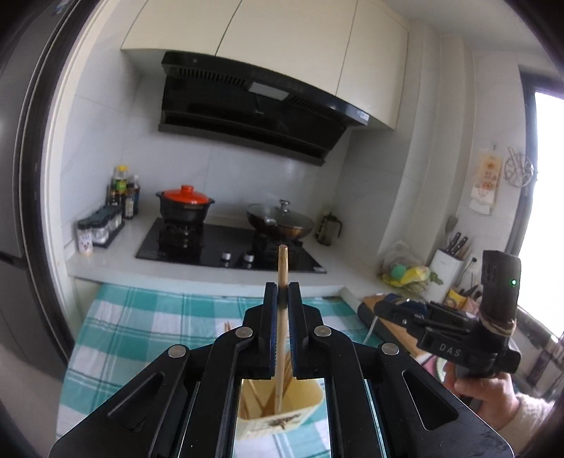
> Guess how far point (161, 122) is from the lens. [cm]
79.9 centimeters
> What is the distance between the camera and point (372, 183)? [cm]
104.1 centimeters
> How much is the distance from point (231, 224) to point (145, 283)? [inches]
26.1 inches
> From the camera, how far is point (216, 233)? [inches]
39.6 inches
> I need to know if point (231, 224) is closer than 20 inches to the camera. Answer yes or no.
no
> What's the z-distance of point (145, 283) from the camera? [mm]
556 millimeters
